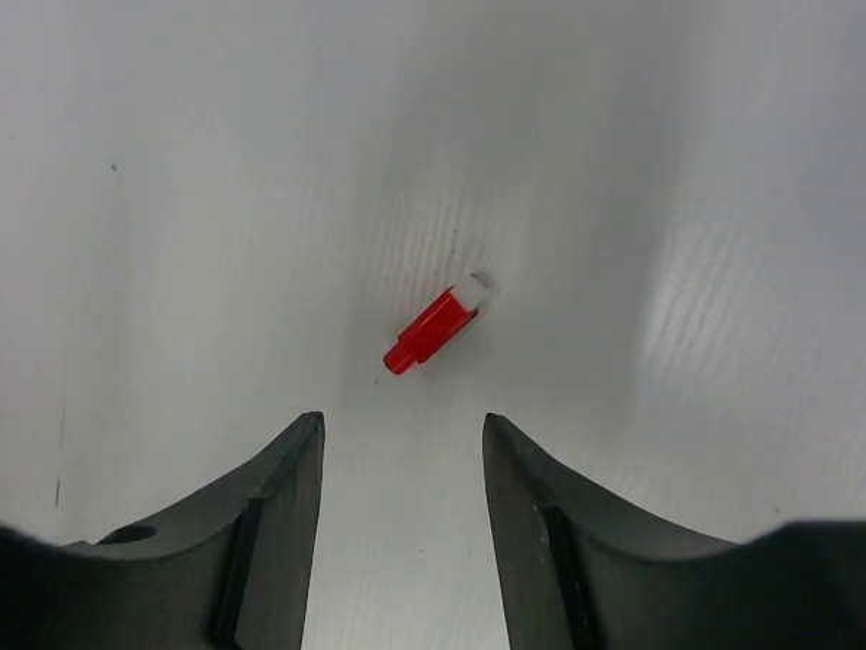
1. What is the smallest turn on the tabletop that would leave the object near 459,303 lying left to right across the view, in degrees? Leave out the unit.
44
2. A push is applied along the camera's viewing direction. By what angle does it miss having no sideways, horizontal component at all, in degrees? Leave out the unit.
20
